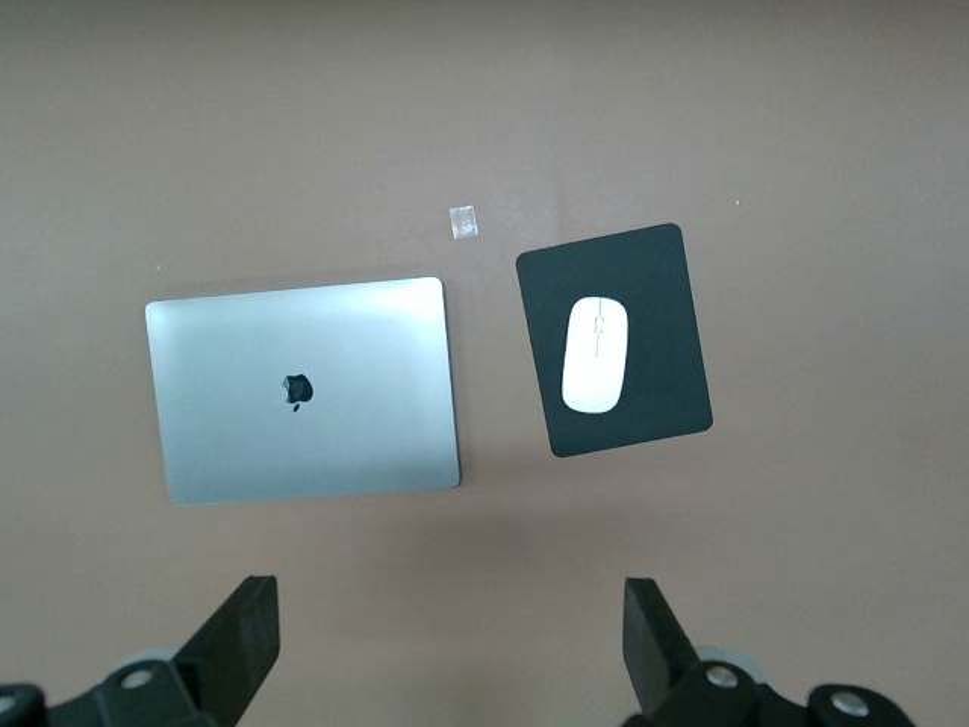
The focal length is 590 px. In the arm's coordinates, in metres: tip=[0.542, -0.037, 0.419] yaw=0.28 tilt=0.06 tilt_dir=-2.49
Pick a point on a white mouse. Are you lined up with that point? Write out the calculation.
White mouse: at (597, 353)
Spot straight below the gripper: (504, 384)
Offset right in the picture ≈ 0.092 m
Offset up in the picture ≈ 0.030 m
Picture right, in the arm's axes = (cos(yaw), sin(yaw)) = (cos(0.28), sin(0.28)) = (0.961, 0.276)
Picture up, in the arm's axes = (-sin(yaw), cos(yaw)) = (-0.276, 0.961)
Move = offset right · picture right + offset up · picture up = 0.092 · (0.961, 0.276) + 0.030 · (-0.276, 0.961) = (0.080, 0.054) m
New position = tip + move = (0.542, -0.037) + (0.080, 0.054) = (0.622, 0.017) m
Distance to move = √(0.080² + 0.054²) = 0.097 m
Lined up (within 0.02 m)? 0.097 ≥ 0.02, so no
